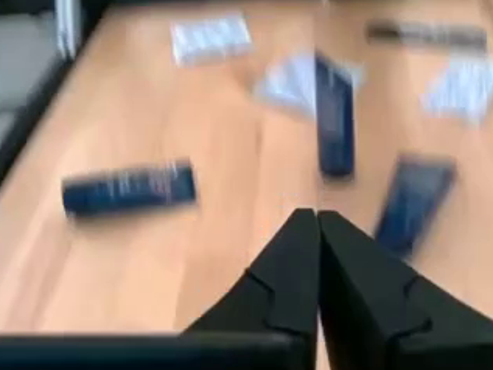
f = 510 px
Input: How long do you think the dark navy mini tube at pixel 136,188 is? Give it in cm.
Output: It measures roughly 10.3 cm.
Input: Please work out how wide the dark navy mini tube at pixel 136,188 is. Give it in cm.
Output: It measures about 3.2 cm.
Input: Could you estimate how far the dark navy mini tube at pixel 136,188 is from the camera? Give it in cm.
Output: Depth: 40.4 cm.
